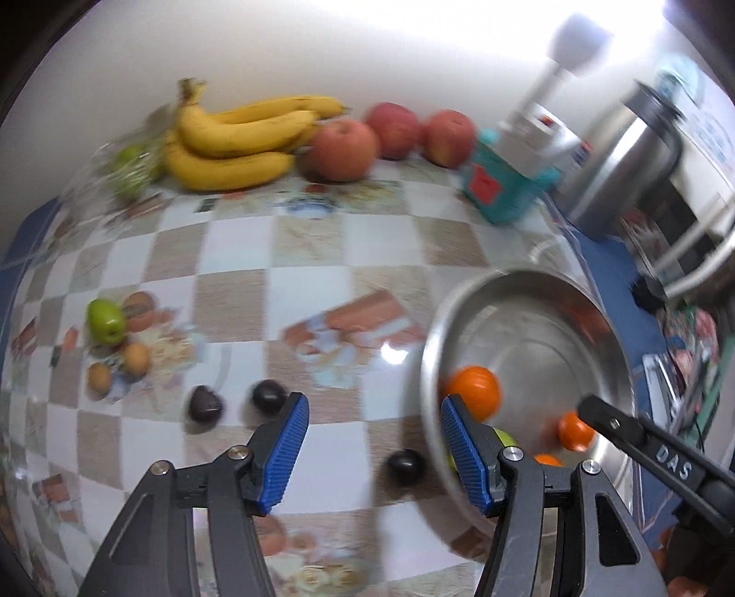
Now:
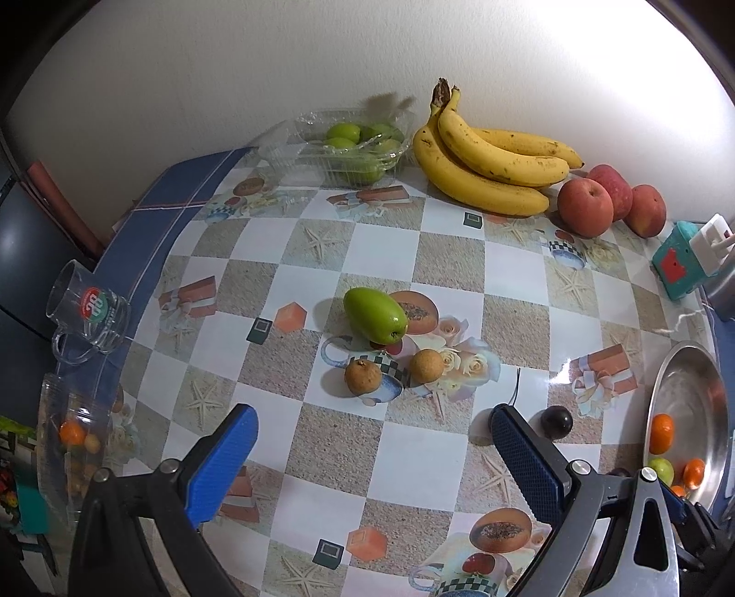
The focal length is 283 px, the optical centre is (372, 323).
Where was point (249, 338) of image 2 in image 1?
[51, 364]
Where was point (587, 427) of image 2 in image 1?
[334, 401]
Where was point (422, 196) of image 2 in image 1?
[173, 196]
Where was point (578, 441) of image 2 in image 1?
[321, 420]
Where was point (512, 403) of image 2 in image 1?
[218, 384]
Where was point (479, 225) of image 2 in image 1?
[211, 208]
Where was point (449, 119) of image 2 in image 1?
[183, 116]
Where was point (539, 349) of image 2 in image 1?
[252, 318]
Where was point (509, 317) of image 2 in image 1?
[219, 291]
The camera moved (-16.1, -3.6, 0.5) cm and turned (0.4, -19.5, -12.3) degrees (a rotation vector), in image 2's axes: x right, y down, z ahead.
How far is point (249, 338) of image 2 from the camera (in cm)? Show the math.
Same point in image 1: (51, 364)
Lens distortion: too large to triangulate
Depth ≈ 24.4 cm
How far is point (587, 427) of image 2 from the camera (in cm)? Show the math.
Same point in image 1: (334, 401)
Lens distortion: too large to triangulate
Depth ≈ 18.0 cm
